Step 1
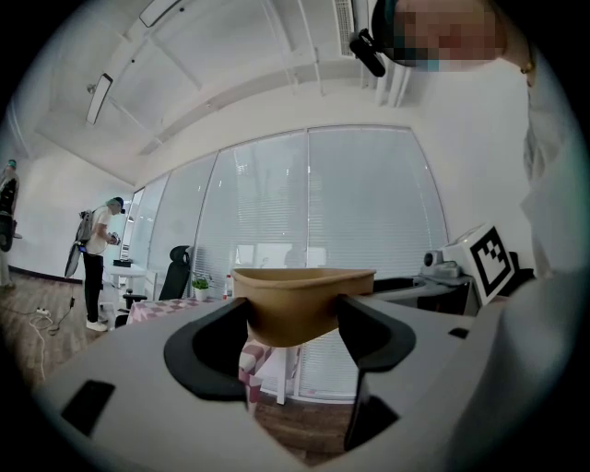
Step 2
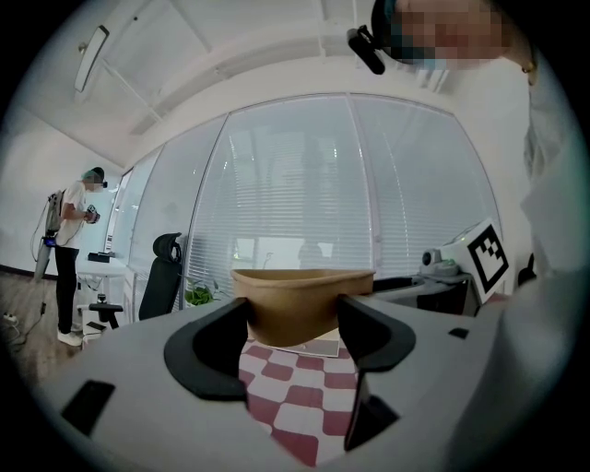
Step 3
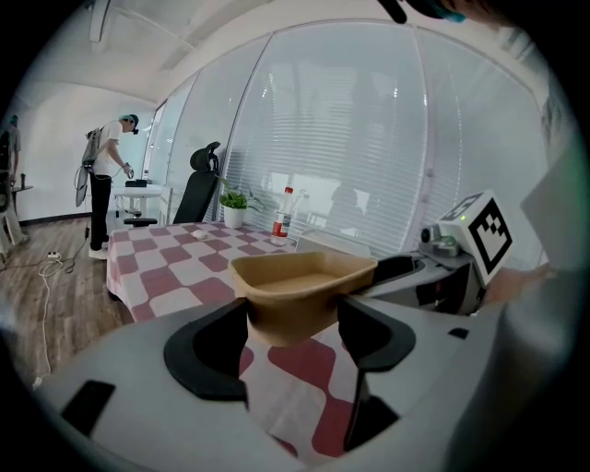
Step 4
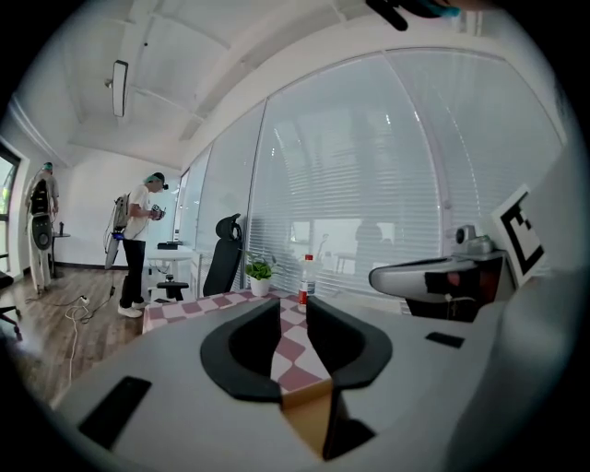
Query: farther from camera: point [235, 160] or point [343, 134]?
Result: Point [235, 160].
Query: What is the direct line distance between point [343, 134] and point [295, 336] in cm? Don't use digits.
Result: Ninety-one centimetres.
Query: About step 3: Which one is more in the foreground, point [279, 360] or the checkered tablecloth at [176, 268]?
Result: Point [279, 360].
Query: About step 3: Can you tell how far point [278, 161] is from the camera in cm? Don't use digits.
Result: Sixty-eight centimetres.
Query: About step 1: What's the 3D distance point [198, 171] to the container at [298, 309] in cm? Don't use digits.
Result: Two hundred four centimetres.
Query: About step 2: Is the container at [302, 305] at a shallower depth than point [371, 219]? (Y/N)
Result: Y.
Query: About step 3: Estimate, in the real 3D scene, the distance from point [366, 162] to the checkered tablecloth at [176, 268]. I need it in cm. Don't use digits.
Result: Seventy-three centimetres.
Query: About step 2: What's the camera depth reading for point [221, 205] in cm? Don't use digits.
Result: Eighty-one centimetres.
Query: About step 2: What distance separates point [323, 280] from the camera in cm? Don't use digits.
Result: Nine centimetres.
